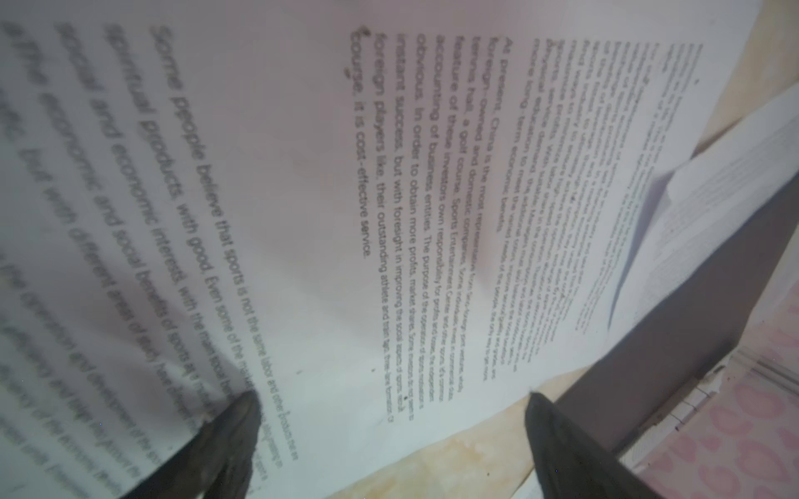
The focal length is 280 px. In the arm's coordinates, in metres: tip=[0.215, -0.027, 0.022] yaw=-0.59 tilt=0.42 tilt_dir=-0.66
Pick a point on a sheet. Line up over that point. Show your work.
Sheet: at (320, 201)
Going straight down, the gripper lands at: (367, 366)
Offset right in the picture: about -0.012 m
Offset up in the picture: about 0.064 m
Picture right, in the arm's axes = (cos(yaw), sin(yaw)) = (cos(-0.59), sin(-0.59)) = (0.831, -0.556)
Picture up, in the arm's axes = (-sin(yaw), cos(yaw)) = (0.556, 0.831)
Move = offset right * picture right + offset up * picture up = -0.012 * (0.831, -0.556) + 0.064 * (0.556, 0.831) = (0.026, 0.060) m
Target = tip + move = (0.215, -0.027) + (0.026, 0.060) = (0.241, 0.033) m
Length of the move = sqrt(0.026^2 + 0.060^2) = 0.065 m
Lined up before the move (within 0.02 m)? 0.065 >= 0.02, so no
